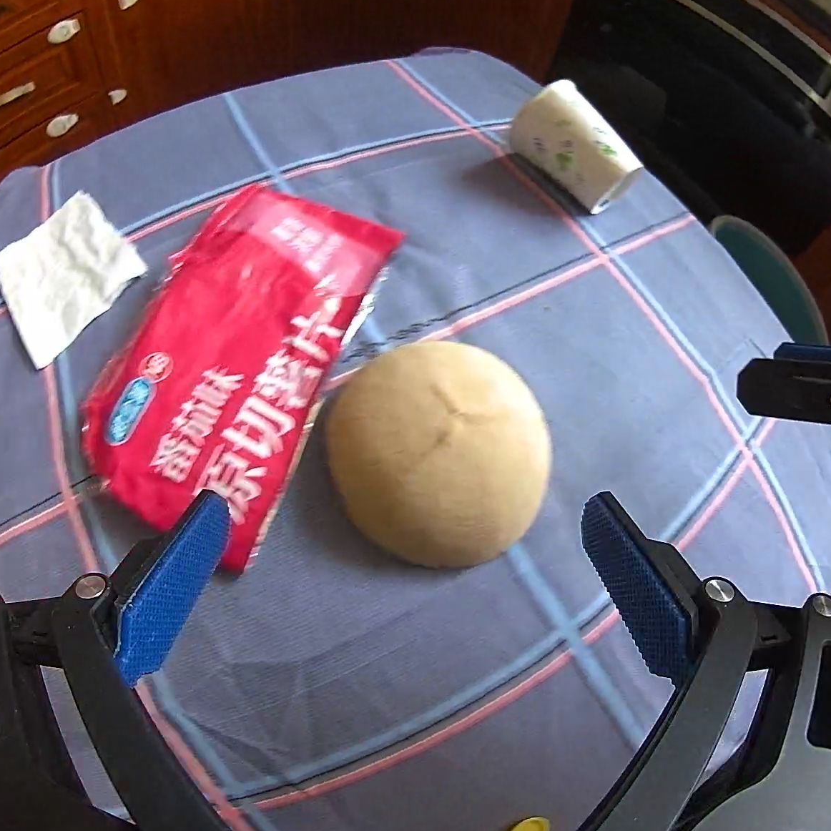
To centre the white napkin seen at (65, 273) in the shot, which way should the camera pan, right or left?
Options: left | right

left

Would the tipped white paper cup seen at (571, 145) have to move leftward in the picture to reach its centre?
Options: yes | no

yes

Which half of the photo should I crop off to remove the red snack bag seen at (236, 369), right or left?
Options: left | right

left

